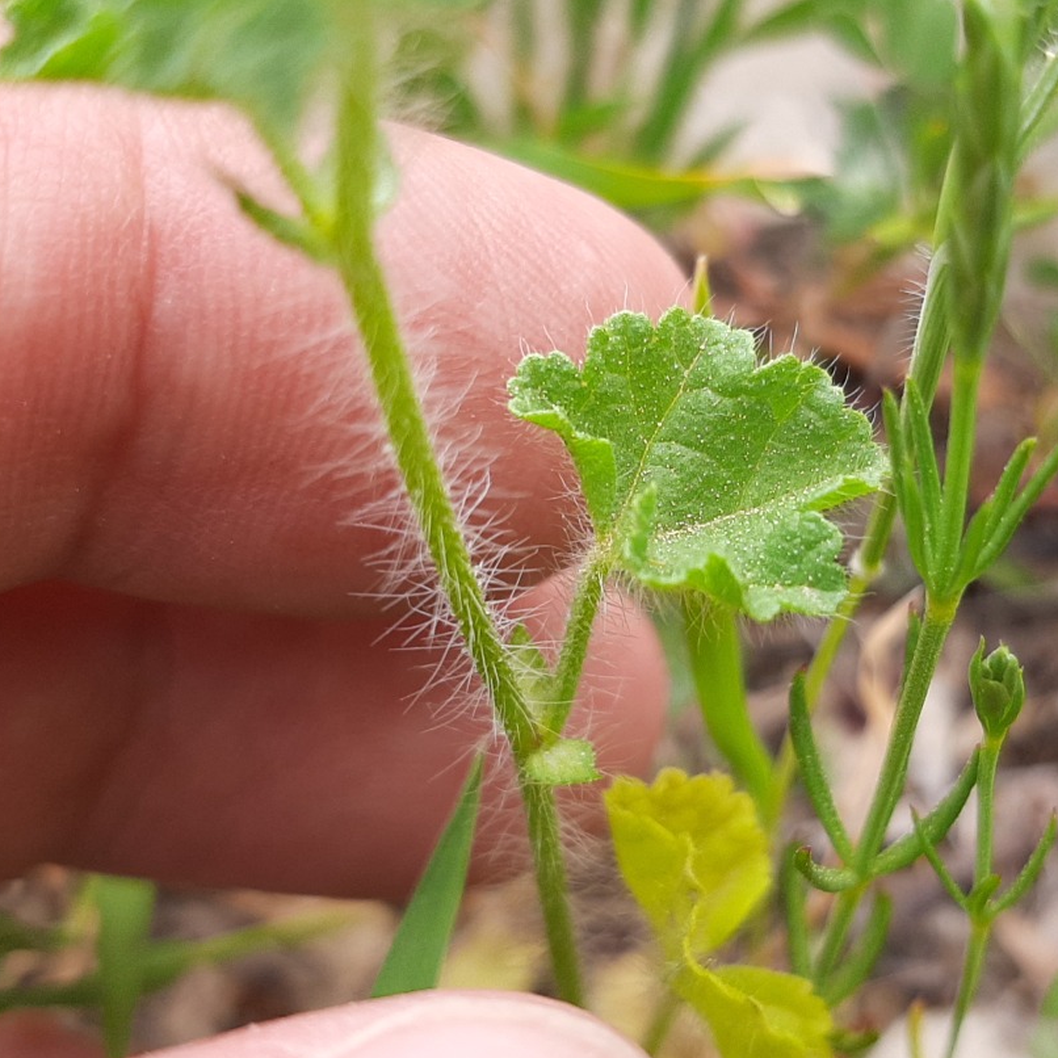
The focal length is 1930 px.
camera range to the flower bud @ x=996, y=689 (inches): 2.3
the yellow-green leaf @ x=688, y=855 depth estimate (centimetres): 6.6
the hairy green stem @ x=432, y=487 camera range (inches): 2.3
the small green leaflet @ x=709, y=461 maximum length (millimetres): 12
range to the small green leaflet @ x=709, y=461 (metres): 0.063
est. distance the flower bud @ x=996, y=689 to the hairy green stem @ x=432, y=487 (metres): 0.018
